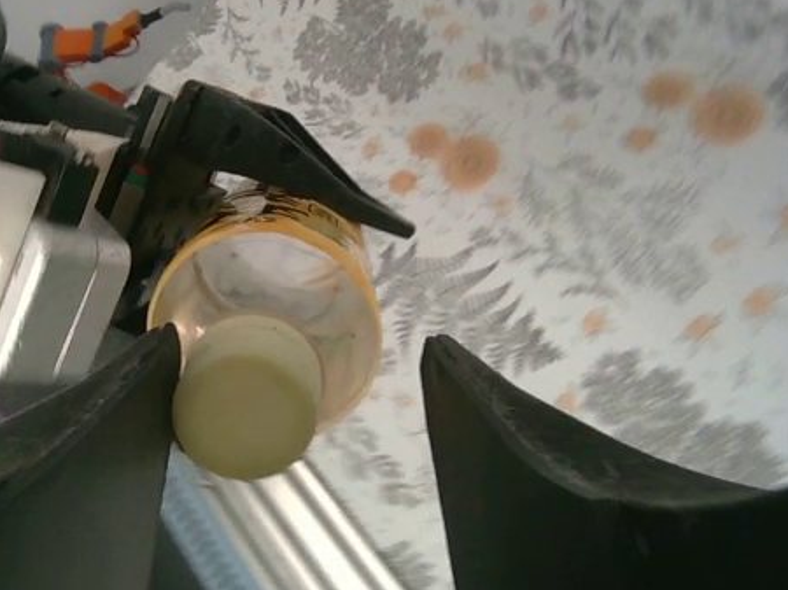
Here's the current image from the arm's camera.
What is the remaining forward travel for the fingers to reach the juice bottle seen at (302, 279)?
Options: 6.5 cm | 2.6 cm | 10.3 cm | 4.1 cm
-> 2.6 cm
